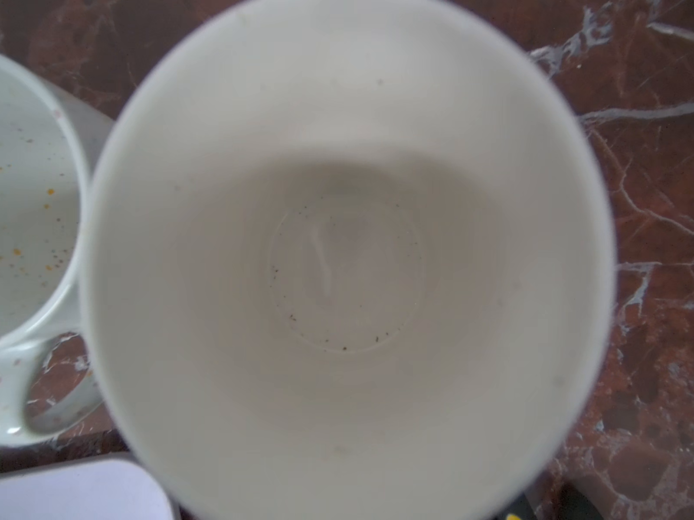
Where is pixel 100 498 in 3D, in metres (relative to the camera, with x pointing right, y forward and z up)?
(-0.161, 0.181, -0.145)

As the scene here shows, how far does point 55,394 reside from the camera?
0.184 m

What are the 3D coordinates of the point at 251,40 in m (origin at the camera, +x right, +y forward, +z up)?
(-0.016, 0.049, 0.035)

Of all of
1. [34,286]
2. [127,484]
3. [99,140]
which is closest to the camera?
[99,140]

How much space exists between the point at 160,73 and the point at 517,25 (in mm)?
226

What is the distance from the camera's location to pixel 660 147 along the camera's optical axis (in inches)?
7.61

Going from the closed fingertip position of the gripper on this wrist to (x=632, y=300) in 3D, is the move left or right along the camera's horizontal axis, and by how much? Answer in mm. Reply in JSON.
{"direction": "right", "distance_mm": 184}

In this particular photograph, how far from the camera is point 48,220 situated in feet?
0.465

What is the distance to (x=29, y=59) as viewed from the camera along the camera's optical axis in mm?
182

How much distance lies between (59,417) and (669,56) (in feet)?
1.205

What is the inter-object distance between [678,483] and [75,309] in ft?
1.098

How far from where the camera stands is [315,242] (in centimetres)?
13.2

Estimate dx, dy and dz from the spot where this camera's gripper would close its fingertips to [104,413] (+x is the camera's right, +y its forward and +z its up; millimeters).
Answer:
(-154, 91, -44)

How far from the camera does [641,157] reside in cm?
19.3

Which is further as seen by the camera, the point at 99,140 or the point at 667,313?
the point at 667,313

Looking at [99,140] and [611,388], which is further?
[611,388]

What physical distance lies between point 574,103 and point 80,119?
0.253m

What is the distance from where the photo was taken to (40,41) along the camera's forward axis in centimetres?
18.2

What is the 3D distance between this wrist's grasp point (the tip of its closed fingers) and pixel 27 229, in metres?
0.169

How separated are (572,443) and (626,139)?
181 millimetres

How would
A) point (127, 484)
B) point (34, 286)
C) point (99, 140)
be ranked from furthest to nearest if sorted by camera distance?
1. point (127, 484)
2. point (34, 286)
3. point (99, 140)

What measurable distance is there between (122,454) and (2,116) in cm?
18.0

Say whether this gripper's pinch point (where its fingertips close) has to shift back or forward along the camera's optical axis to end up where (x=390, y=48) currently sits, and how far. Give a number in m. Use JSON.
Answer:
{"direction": "back", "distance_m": 0.041}

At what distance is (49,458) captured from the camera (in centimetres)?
18.4

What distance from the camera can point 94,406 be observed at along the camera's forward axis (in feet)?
0.394

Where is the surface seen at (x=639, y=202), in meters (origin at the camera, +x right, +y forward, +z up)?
(0.182, 0.193, 0.034)

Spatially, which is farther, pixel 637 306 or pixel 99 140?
pixel 637 306
